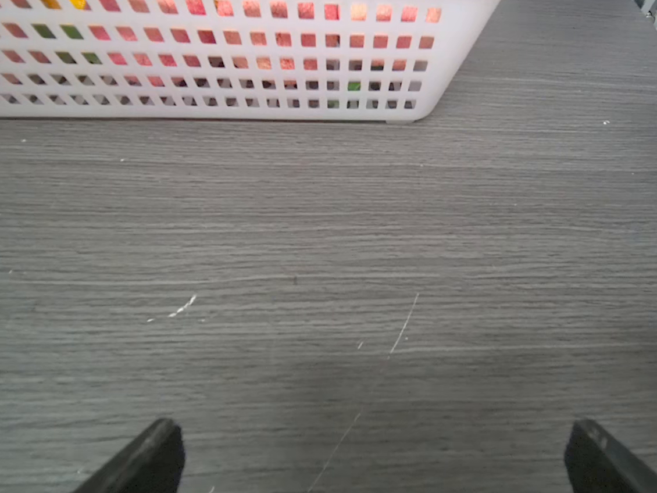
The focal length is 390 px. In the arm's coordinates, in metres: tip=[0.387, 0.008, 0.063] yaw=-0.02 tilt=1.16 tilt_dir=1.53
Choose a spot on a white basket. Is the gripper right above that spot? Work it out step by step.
White basket: at (20, 12)
Spot straight below the gripper: (379, 473)
Gap right in the picture ≈ -0.151 m
Gap up in the picture ≈ 0.135 m
Picture right, in the arm's axes = (cos(yaw), sin(yaw)) = (cos(-0.02), sin(-0.02)) = (1.000, -0.020)
Picture up, in the arm's axes = (-sin(yaw), cos(yaw)) = (0.020, 1.000)
Move = gap right × picture right + gap up × picture up = -0.151 × (1.000, -0.020) + 0.135 × (0.020, 1.000) = (-0.148, 0.138) m
Goal = tip + move = (0.387, 0.008) + (-0.148, 0.138) = (0.239, 0.146) m
Distance to move = √((-0.148)² + 0.138²) = 0.202 m
Lined up (within 0.02 m)? 0.202 ≥ 0.02, so no
